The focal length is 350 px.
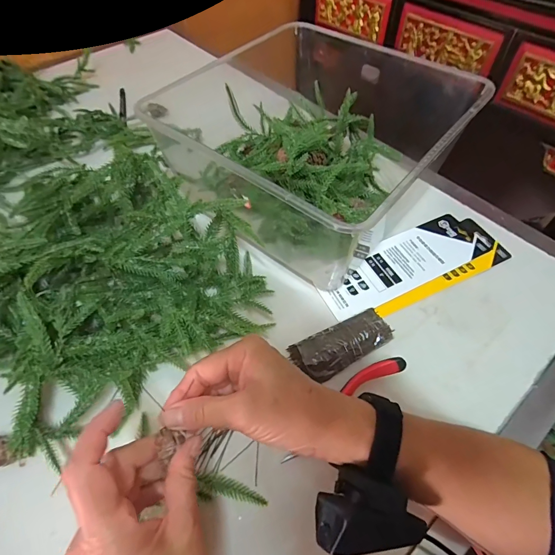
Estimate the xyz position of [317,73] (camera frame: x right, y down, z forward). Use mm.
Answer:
(59, -304, 524)

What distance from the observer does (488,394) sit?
1.127ft

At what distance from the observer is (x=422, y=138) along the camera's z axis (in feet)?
1.630

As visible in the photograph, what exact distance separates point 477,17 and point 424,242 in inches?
23.72

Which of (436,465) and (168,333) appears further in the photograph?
(168,333)

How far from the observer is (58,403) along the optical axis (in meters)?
0.347

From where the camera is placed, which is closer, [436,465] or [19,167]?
[436,465]

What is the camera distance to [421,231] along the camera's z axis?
0.462m

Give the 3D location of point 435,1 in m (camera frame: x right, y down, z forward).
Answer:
(0.343, -0.599, 0.765)

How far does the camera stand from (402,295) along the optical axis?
0.408 metres

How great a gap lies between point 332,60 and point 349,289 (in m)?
0.333

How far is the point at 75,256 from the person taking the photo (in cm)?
38.1

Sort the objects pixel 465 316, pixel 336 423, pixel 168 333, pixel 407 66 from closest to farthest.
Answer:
pixel 336 423 → pixel 168 333 → pixel 465 316 → pixel 407 66

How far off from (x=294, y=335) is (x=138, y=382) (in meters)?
0.168

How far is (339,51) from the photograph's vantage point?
0.486 m

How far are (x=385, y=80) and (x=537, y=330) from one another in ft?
1.198

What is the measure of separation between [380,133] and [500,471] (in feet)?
1.495

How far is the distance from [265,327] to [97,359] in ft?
0.546

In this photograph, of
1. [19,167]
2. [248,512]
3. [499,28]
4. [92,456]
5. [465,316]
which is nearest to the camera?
[92,456]

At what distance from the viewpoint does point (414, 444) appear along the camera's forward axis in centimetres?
24.4

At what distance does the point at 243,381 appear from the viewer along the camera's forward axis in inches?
9.67

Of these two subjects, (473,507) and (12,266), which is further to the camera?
(12,266)

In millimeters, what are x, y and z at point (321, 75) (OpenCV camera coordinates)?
(65, -300, 523)
